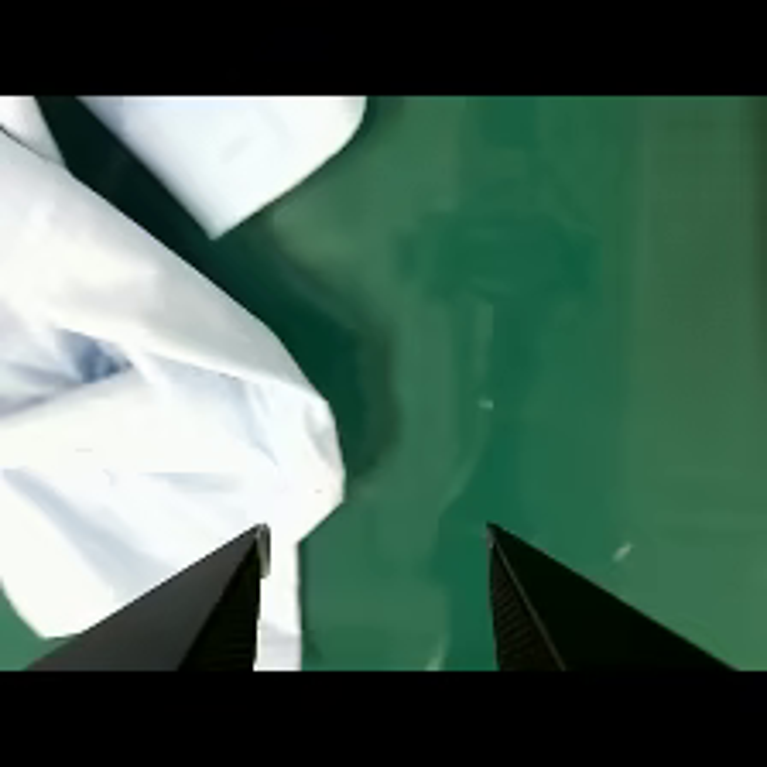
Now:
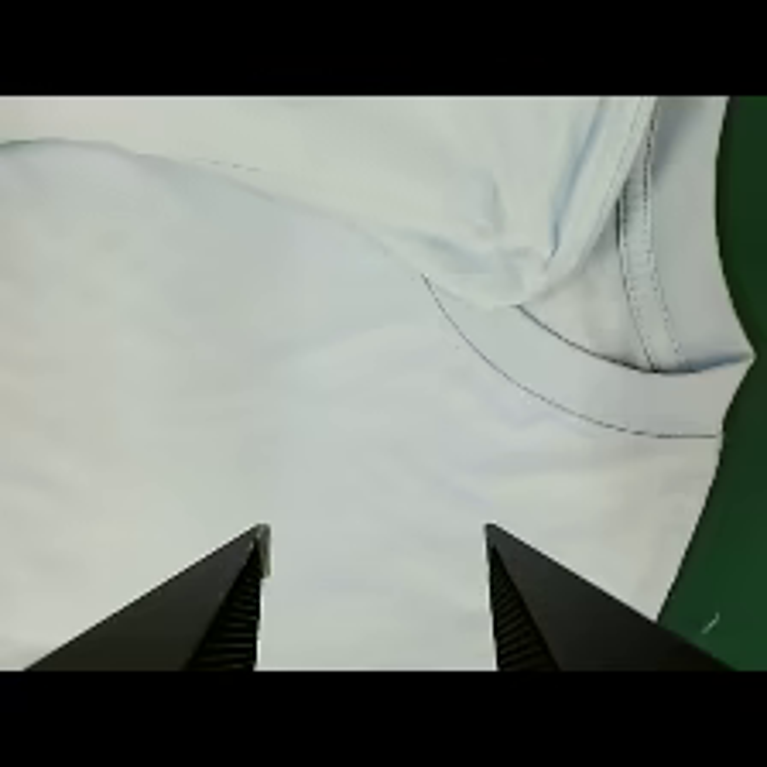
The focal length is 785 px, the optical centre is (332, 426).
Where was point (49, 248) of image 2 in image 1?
out of view
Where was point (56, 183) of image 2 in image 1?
out of view
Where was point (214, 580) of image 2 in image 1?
on the gripper
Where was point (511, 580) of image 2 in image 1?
on the gripper
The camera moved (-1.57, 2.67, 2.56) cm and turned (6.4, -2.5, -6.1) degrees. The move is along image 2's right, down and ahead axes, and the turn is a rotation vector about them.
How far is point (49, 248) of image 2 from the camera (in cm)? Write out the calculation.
Same point in image 1: out of view, so can't triangulate
Estimated depth ≈ 31.4 cm
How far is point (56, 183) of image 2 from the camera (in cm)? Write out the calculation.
Same point in image 1: out of view, so can't triangulate
Estimated depth ≈ 30.7 cm
